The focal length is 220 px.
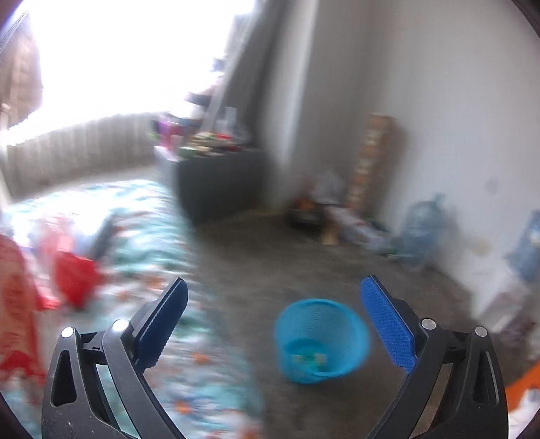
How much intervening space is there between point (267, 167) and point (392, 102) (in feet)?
3.309

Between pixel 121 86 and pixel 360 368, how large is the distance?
266.9 cm

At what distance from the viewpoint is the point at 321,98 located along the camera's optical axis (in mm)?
1168

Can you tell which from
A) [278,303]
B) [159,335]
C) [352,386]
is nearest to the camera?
[159,335]

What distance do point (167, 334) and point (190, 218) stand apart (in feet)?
3.778

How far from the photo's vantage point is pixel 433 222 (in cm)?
94.9

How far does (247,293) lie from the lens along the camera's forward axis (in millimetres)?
843

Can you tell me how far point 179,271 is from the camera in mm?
275

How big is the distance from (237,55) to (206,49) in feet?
3.397

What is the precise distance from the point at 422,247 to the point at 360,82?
1237 millimetres

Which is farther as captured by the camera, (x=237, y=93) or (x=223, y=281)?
(x=237, y=93)

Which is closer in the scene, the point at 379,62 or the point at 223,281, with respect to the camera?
the point at 223,281

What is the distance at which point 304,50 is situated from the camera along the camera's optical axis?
94.8 cm

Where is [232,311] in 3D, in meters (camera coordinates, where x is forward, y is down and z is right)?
(0.757, 0.350, -0.145)

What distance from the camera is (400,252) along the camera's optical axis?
1126 millimetres

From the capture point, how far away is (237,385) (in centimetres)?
17.6

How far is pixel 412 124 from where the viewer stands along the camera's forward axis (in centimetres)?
108.6

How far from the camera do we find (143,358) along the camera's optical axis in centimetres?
5.5

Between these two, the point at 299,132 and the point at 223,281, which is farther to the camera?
the point at 299,132

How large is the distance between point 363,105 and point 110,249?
167.3cm

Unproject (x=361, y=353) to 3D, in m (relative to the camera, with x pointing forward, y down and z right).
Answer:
(0.439, 0.345, 0.233)

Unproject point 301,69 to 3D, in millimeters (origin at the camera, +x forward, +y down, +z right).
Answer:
(1007, -859, 174)

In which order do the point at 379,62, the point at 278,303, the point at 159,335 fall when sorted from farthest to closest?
the point at 379,62 > the point at 278,303 > the point at 159,335
